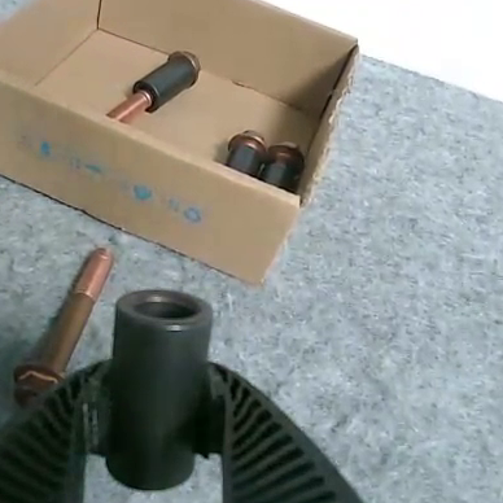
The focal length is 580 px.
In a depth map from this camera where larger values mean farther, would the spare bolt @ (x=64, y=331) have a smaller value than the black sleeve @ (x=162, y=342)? No
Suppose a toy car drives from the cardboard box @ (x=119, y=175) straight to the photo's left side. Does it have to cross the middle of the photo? No
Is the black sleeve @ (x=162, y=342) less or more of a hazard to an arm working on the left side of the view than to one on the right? More
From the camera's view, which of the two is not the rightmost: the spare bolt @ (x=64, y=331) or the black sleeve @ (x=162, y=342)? The spare bolt
